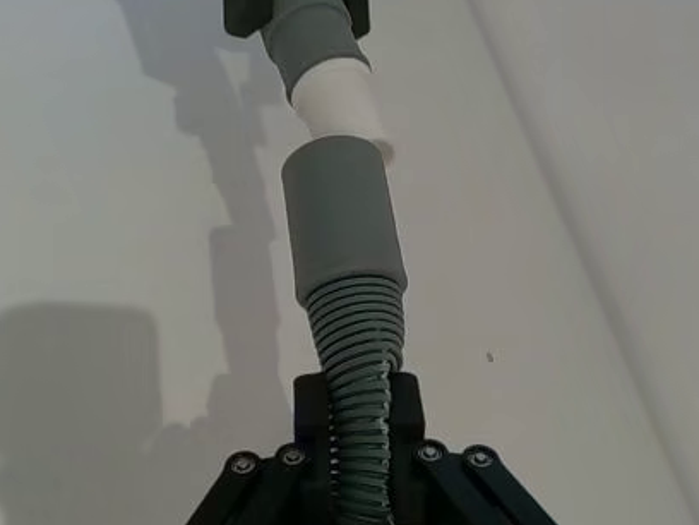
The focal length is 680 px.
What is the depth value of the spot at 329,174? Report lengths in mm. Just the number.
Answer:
186
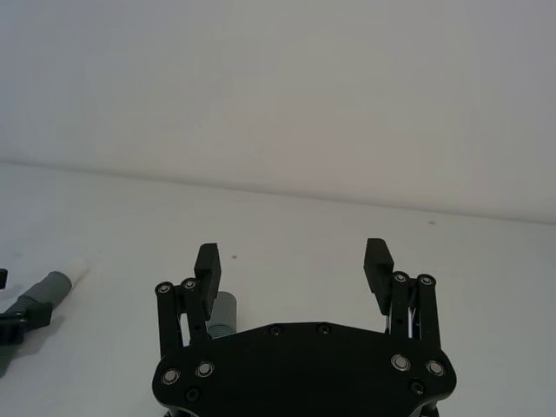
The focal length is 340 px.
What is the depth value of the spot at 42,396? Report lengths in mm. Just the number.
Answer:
274
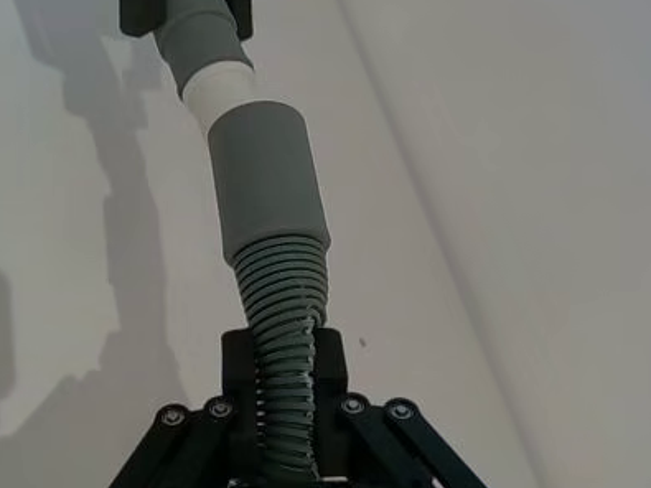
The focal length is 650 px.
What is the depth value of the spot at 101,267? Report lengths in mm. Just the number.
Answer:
302
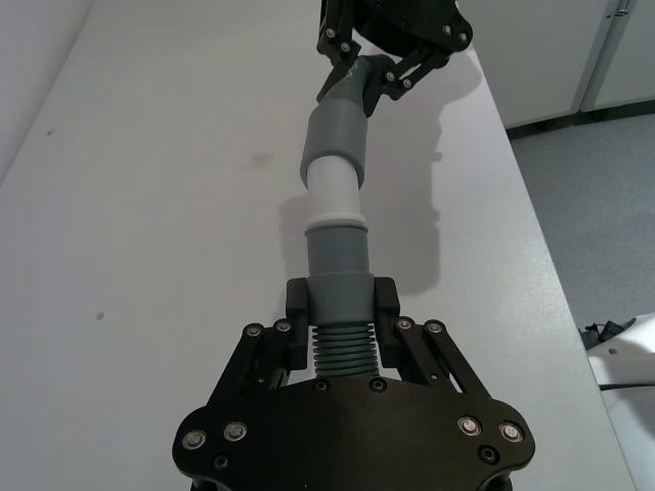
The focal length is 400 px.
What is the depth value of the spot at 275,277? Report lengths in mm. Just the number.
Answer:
305
